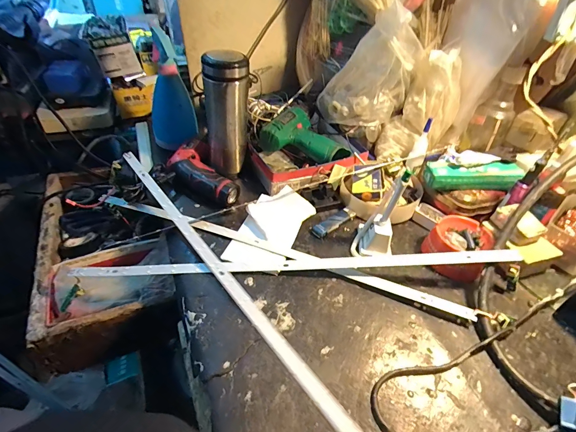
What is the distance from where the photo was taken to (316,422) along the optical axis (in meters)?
0.313

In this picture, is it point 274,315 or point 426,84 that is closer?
point 274,315

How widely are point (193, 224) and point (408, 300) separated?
32.2cm

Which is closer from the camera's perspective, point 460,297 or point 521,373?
point 521,373

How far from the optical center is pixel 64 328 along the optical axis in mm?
435

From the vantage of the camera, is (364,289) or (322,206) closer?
(364,289)

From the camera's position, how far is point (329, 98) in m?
0.612

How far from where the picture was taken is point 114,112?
72.5 centimetres

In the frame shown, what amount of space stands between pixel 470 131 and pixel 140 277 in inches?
24.20

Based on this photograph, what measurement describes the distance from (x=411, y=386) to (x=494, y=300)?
7.23 inches

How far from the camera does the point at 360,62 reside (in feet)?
1.848

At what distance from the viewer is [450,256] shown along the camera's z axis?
0.418 m

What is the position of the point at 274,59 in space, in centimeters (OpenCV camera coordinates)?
(-3.1, -36.8, 76.2)

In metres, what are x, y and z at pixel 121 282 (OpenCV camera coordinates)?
(-0.261, 0.104, 0.510)

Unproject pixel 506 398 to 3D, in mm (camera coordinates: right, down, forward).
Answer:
(230, 192, 341)

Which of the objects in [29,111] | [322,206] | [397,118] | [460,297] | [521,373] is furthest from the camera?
[29,111]

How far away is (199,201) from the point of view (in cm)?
53.3

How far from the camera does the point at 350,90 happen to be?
588mm

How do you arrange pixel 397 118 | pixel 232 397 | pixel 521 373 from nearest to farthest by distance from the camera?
pixel 232 397 → pixel 521 373 → pixel 397 118

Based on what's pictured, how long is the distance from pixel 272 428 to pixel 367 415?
0.311ft

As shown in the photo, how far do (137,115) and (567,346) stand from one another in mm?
867

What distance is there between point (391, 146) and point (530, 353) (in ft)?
1.209

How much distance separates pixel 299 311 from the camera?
0.397 metres
